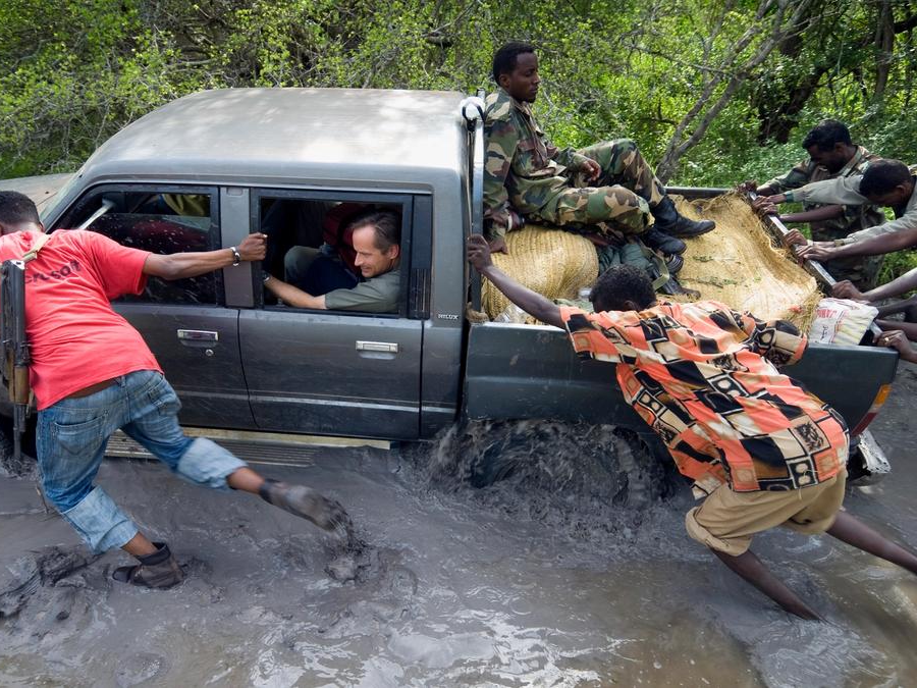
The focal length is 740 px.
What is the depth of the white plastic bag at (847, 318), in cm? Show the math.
Opposite edges: (807, 332), (878, 332)
Physical size ≈ 29.3 cm
Size in pixels = 878 − 807 = 71 px
Depth = focal length × physical size ÷ size in pixels = 740 × 29.3 ÷ 71 = 305.4 cm
